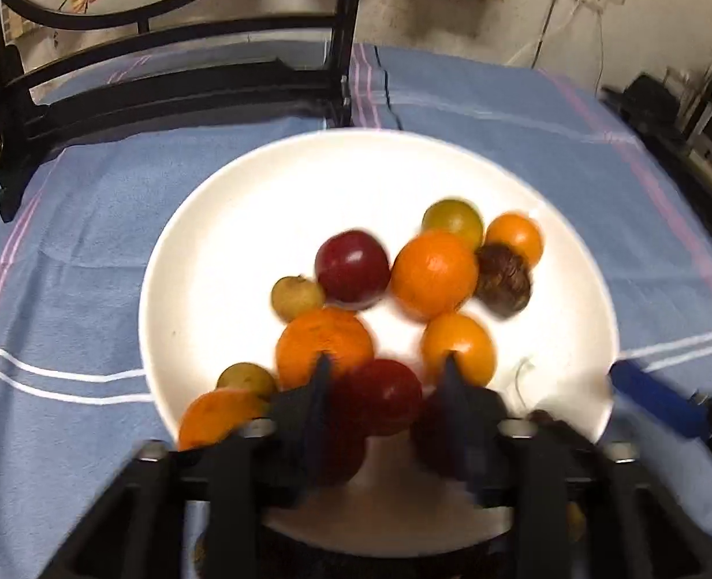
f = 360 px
Okay, point (334, 525) versus point (435, 32): which one's closer to the camera? Reply in plain English.
=> Looking at point (334, 525) and point (435, 32), the camera sits closer to point (334, 525).
Seen from the camera, which is farther off, point (459, 411) or point (641, 190)? Reply in plain English.
=> Comparing how far point (459, 411) and point (641, 190) are from the camera, the farther is point (641, 190).
Is point (335, 74) at less than 10 cm from the camera? Reply YES or NO.
=> NO.
Check whether the distance from the camera to point (405, 393) is below 27 cm. Reply YES or NO.
=> YES.
How far are point (641, 190) and point (334, 525) from each other? Reply in plain English.
=> Taking depth into account, point (641, 190) and point (334, 525) are 44.2 cm apart.
Let me know the depth of point (84, 332). Reply in plain English.
=> From the lens, point (84, 332) is about 16.5 cm away.
